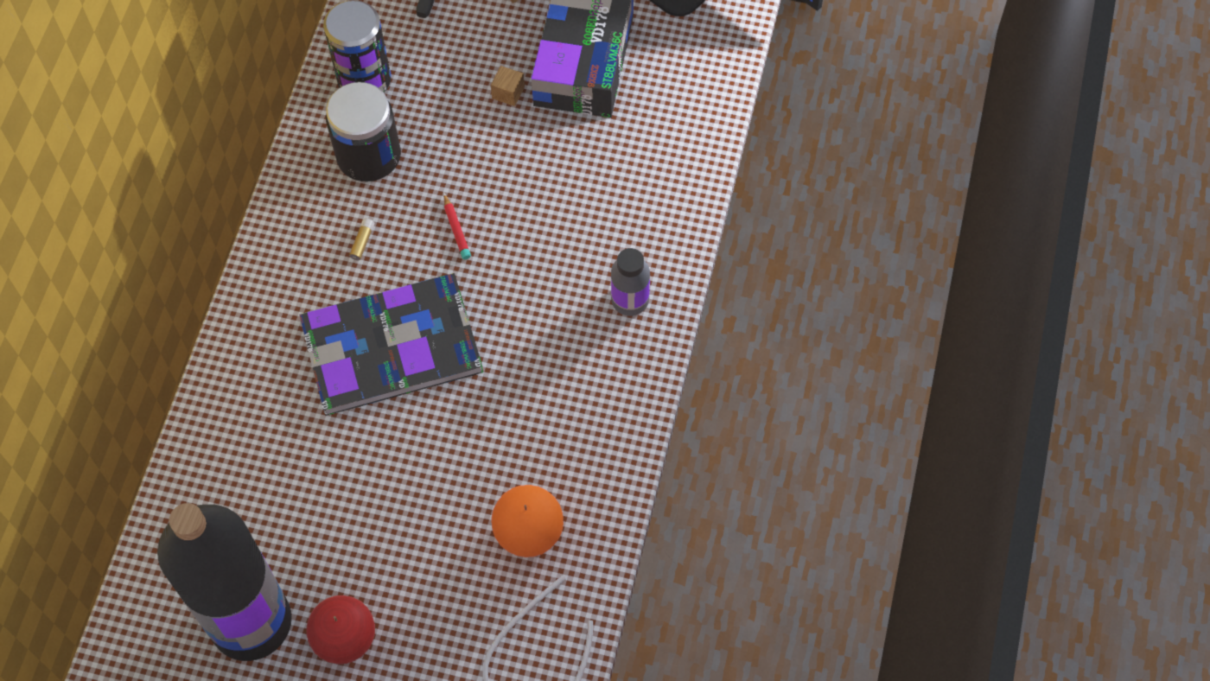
Along the camera's viewing axis, the book at pixel [391, 344] is 2.02 m out.
The range from the camera to the cube at pixel [507, 85] is 2.16 m.
The z-distance from the camera to the spot at pixel [381, 647] is 1.88 m.
The book at pixel [391, 344] and the bottle at pixel [630, 283] are 0.28 m apart.
